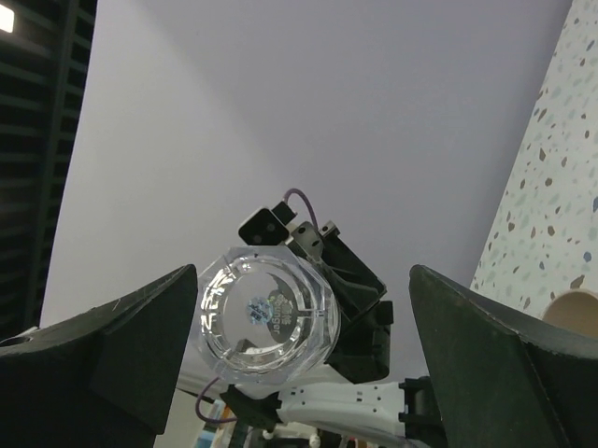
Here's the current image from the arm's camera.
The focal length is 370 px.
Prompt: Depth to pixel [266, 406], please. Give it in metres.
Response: Close to 0.591 m.

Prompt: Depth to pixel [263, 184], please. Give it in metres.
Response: Close to 0.794 m.

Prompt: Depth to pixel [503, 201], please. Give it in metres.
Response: Close to 0.733 m.

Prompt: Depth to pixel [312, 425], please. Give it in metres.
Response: Close to 0.591 m.

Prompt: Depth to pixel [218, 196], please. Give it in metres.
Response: Close to 0.802 m.

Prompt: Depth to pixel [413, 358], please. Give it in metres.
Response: Close to 0.857 m.

